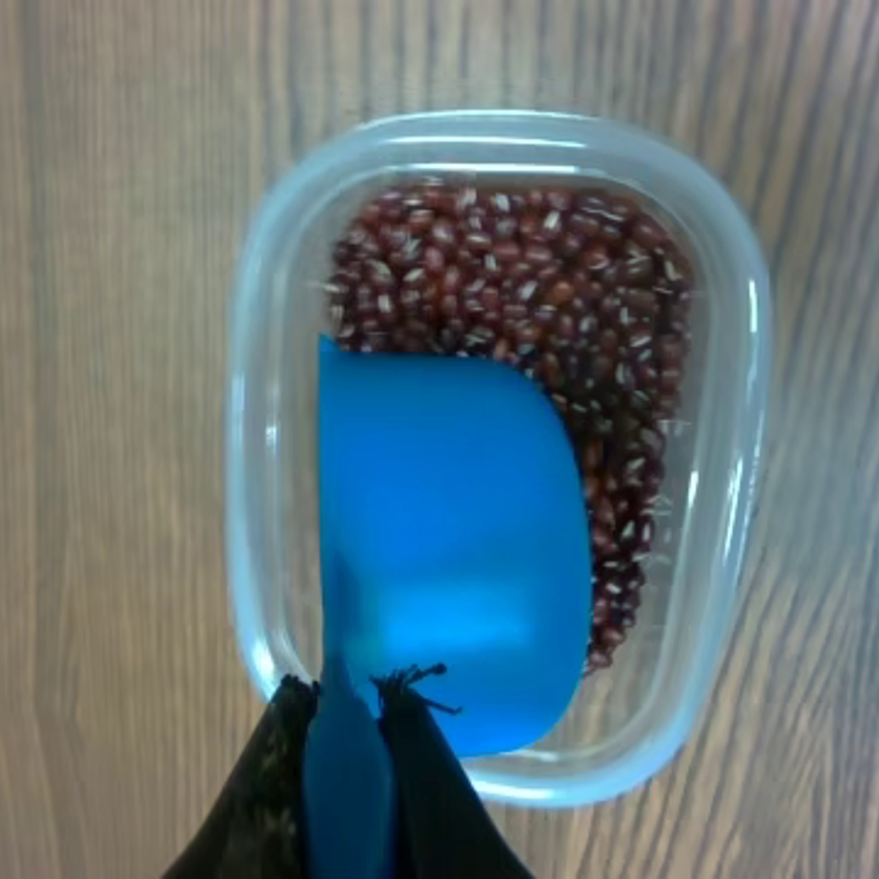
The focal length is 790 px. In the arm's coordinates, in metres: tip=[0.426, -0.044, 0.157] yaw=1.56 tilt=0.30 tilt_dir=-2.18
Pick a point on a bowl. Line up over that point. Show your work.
Bowl: pixel (614, 741)
Where the gripper would land: (502, 415)
Gap right in the image ≈ 0.037 m
Gap up in the image ≈ -0.063 m
Image right, in the arm's axes = (cos(yaw), sin(yaw)) = (cos(1.56), sin(1.56)) = (0.011, 1.000)
Image up, in the arm's axes = (-sin(yaw), cos(yaw)) = (-1.000, 0.011)
Move = gap right × image right + gap up × image up = 0.037 × (0.011, 1.000) + (-0.063) × (-1.000, 0.011) = (0.063, 0.036) m
Target = tip + move = (0.426, -0.044) + (0.063, 0.036) = (0.489, -0.008) m
Length of the move = √(0.063² + 0.036²) = 0.073 m
Lined up before the move (within 0.02 m)? 0.073 ≥ 0.02, so no
